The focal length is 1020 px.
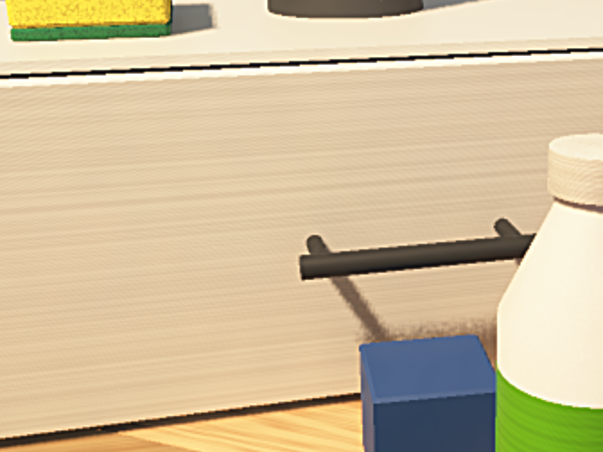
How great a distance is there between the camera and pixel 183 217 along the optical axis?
46.1 centimetres

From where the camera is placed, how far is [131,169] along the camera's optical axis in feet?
1.480

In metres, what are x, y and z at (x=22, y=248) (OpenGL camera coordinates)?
(-0.116, -0.010, -0.456)

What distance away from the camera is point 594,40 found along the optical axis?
469 millimetres

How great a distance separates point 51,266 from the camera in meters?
0.460

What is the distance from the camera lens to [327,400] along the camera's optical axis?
507 mm

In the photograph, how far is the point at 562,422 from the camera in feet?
0.937

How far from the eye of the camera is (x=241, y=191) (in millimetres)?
460

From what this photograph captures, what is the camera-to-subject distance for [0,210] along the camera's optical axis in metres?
0.450

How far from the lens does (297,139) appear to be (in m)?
0.455
